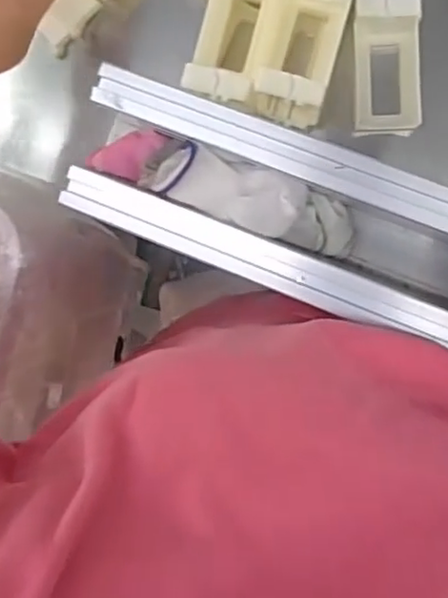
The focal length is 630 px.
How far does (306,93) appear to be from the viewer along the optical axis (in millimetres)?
418

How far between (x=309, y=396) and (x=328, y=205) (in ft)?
0.68

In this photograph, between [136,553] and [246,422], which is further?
[246,422]

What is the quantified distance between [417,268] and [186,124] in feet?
1.00

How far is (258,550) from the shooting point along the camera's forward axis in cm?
23.2

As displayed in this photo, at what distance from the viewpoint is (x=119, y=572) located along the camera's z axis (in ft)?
0.69

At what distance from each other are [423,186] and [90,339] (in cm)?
29.6

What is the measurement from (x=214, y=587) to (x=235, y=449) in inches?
2.11

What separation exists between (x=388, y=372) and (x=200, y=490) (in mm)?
144

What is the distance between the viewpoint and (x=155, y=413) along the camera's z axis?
0.28 meters

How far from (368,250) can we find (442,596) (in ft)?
1.36

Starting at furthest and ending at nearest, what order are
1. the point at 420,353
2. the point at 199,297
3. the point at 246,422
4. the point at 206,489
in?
the point at 199,297 > the point at 420,353 > the point at 246,422 > the point at 206,489

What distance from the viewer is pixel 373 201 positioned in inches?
16.16

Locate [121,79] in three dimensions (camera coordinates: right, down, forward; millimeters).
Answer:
(-72, -155, 413)

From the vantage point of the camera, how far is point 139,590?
0.690ft

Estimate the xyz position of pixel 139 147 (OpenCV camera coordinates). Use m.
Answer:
(-0.065, -0.119, 0.465)

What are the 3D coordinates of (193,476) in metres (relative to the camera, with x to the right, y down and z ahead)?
(-0.011, 0.061, 0.249)

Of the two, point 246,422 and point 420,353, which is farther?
point 420,353

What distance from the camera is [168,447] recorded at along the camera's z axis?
0.850ft

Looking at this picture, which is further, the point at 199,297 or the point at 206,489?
the point at 199,297

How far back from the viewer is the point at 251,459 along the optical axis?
10.21 inches

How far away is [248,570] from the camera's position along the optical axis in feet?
0.74

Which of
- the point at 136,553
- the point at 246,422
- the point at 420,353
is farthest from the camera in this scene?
the point at 420,353
